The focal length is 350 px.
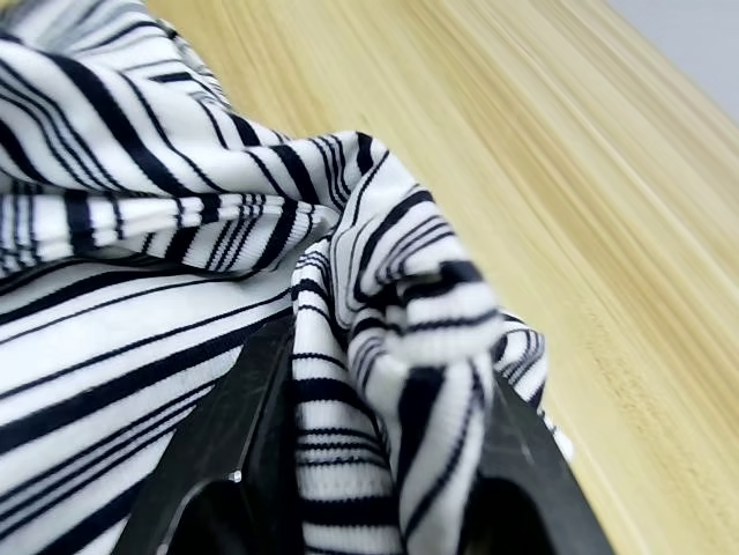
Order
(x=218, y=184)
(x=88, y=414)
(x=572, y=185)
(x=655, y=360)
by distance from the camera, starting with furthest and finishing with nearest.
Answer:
(x=572, y=185), (x=655, y=360), (x=218, y=184), (x=88, y=414)

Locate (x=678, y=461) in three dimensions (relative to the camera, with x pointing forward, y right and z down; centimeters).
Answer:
(12.5, 11.2, 5.9)

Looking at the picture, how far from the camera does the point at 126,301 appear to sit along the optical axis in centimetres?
7.8

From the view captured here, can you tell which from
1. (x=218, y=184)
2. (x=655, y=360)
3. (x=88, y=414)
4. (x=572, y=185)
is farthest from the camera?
(x=572, y=185)

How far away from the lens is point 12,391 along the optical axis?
0.205ft

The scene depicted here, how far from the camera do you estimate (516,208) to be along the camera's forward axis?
0.174 metres

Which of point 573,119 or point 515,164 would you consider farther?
point 573,119

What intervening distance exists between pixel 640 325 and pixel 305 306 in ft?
0.522

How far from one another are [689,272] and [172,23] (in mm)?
295

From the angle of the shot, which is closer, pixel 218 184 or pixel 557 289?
pixel 218 184

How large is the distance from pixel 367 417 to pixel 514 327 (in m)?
0.058

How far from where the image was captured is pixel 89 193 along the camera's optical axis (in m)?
0.078

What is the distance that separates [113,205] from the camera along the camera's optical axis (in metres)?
0.078

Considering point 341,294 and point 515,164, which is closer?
point 341,294

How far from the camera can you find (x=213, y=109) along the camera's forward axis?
0.097 m

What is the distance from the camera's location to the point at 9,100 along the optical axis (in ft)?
0.226

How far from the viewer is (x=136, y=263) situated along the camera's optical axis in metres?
0.082

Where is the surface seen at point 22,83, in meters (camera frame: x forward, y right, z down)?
(0.068, -0.070, -0.043)

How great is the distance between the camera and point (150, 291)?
81 millimetres

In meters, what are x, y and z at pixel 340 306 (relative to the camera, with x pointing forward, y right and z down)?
(0.080, -0.007, 0.002)

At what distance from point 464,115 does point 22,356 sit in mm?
218

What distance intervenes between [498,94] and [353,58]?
0.105 m

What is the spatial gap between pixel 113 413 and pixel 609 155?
12.35 inches
